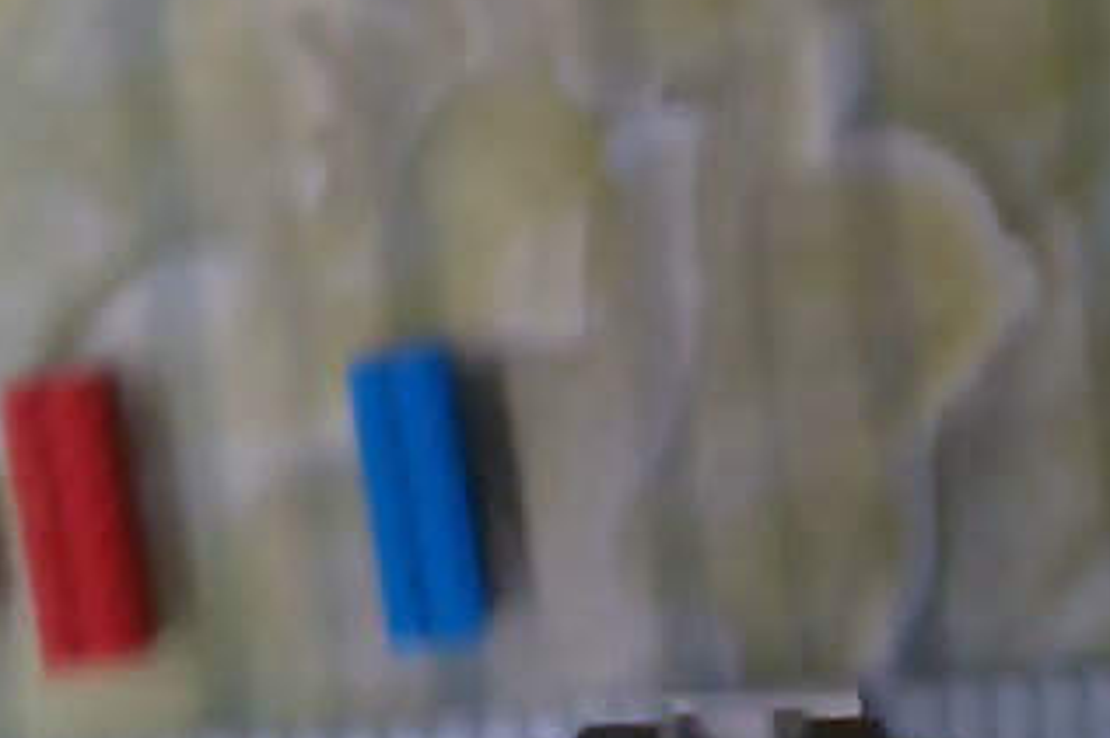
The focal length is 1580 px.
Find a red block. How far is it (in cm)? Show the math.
Position in the image: (71, 491)
Endpoints: (56, 371), (101, 661)
Span in pixels = √((101 - 56)² + (661 - 371)²) = 293 px
Actual span ≈ 4.8 cm
Depth = focal length × actual span / span in pixels = 1580 × 4.8 / 293 = 25.9 cm
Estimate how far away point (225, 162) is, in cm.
27.1
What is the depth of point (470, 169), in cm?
27.2
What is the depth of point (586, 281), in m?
0.273
